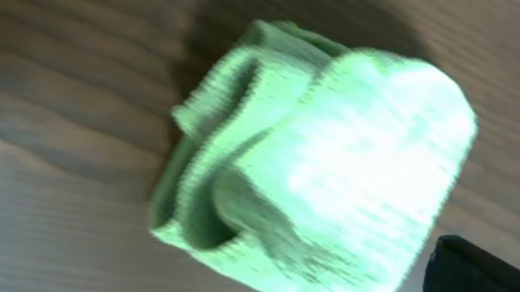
- the green cloth @ <316, 162> width, estimated: 10.1 cm
- the green cloth @ <316, 162> z distance from camera: 20.3 cm
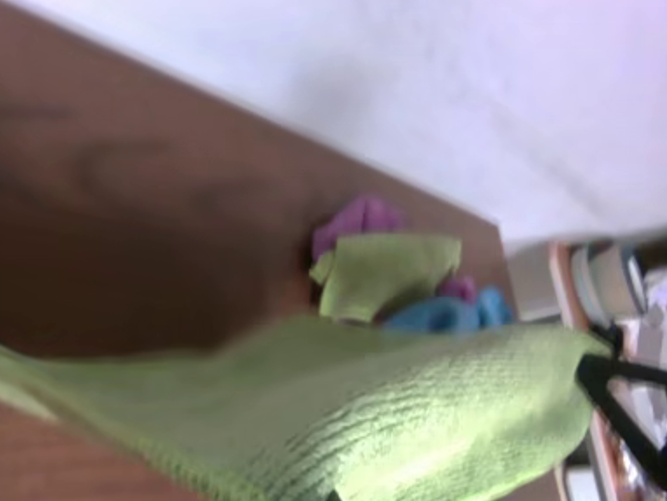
- the green cloth @ <383, 269> z distance from camera: 52.9 cm
